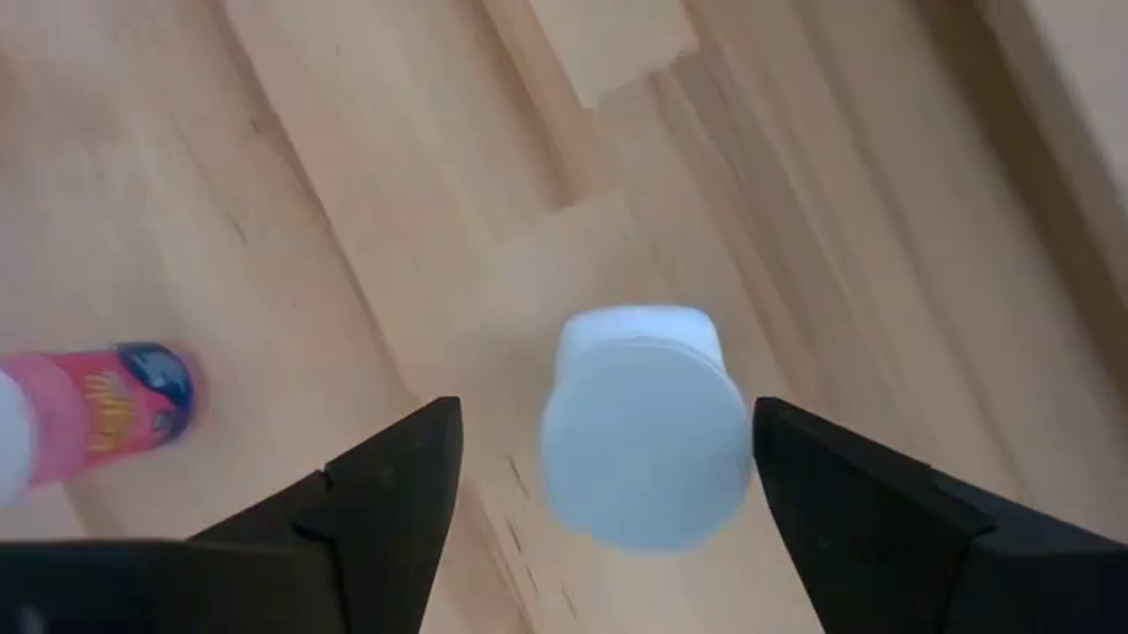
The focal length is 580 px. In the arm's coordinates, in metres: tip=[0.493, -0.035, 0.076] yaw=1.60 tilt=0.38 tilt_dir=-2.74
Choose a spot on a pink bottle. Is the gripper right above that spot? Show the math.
Pink bottle: pixel (99, 404)
Spot straight below the gripper: (614, 417)
Offset right in the image ≈ -0.149 m
Offset up in the image ≈ -0.007 m (as if seen from straight overhead; perspective puts the point's pixel above the landing spot)
Image right, in the arm's axes = (cos(yaw), sin(yaw)) = (cos(1.60), sin(1.60)) = (-0.029, 1.000)
Image up, in the arm's axes = (-sin(yaw), cos(yaw)) = (-1.000, -0.029)
Move = offset right · image right + offset up · image up = -0.149 · (-0.029, 1.000) + (-0.007) · (-1.000, -0.029) = (0.011, -0.149) m
Target = tip + move = (0.493, -0.035) + (0.011, -0.149) = (0.504, -0.184) m
Distance to move = √(0.011² + (-0.149)²) = 0.149 m
Lined up (within 0.02 m)? 0.149 ≥ 0.02, so no
